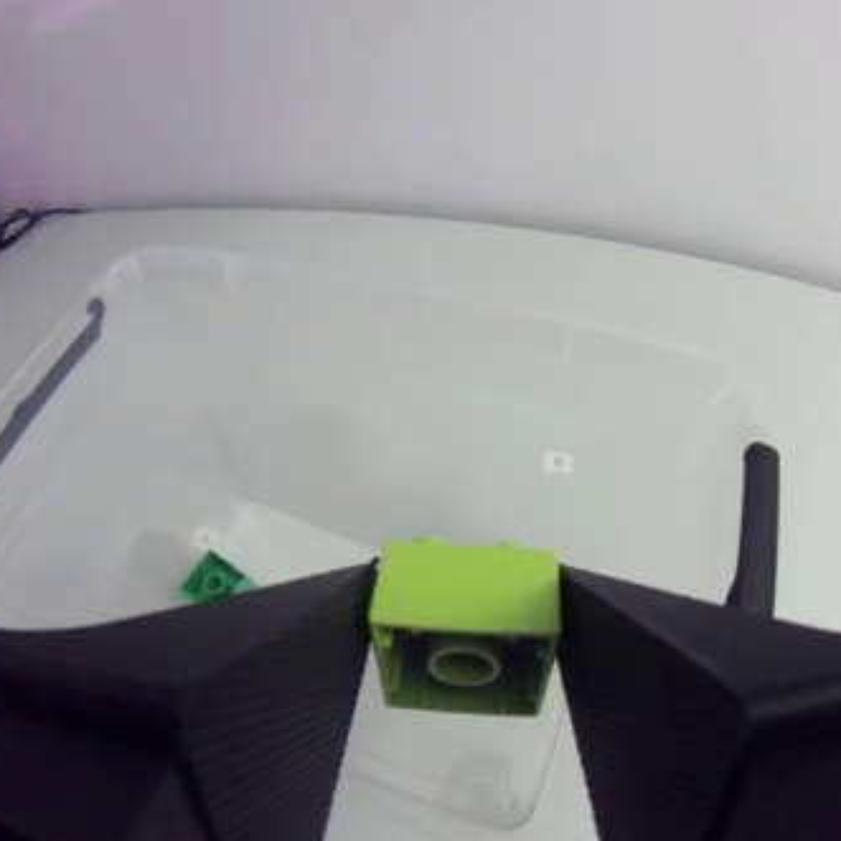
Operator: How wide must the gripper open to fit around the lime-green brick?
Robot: 0.039 m
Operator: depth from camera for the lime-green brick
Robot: 0.114 m
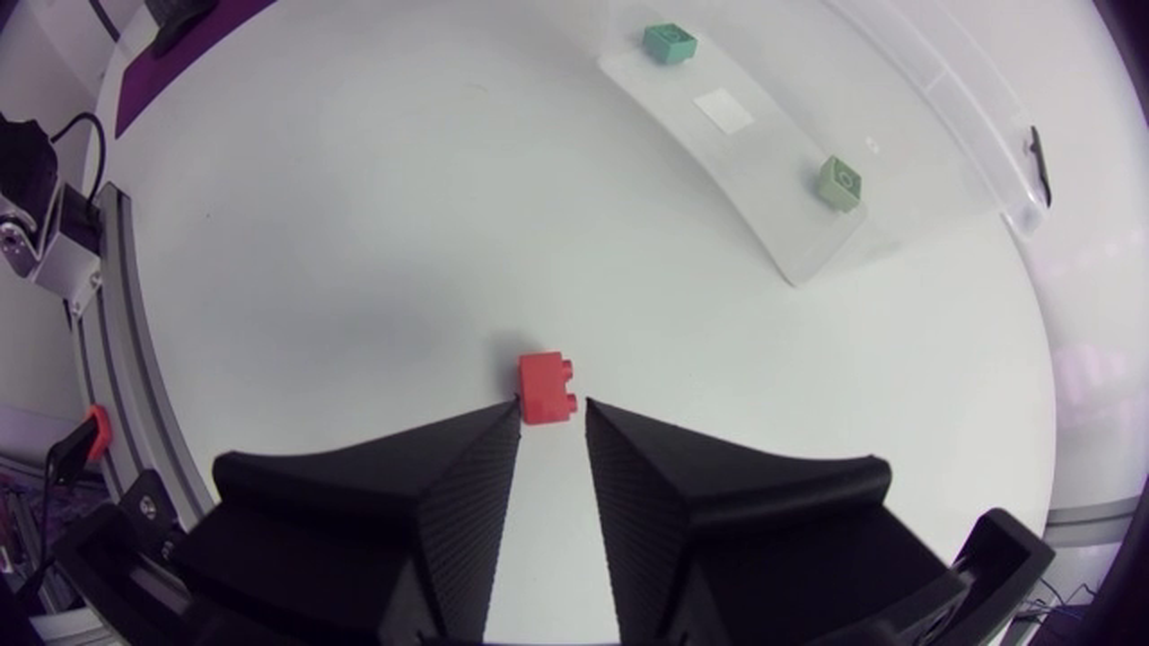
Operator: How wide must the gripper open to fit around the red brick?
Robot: 0.023 m
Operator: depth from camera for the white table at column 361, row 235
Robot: 0.224 m
